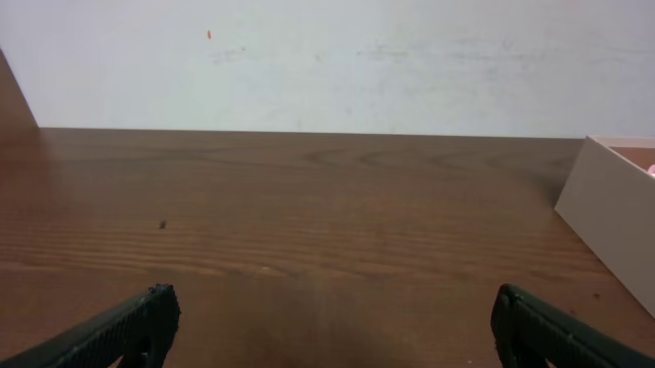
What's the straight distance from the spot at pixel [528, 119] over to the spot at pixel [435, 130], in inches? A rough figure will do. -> The vector from the spot at pixel [528, 119] to the spot at pixel [435, 130] has a length of 7 in.
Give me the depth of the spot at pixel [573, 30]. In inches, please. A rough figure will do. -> The spot at pixel [573, 30] is at a depth of 20 in.
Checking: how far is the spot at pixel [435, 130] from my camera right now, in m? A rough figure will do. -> From the viewpoint of this photo, the spot at pixel [435, 130] is 0.61 m away.
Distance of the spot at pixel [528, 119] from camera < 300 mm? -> no
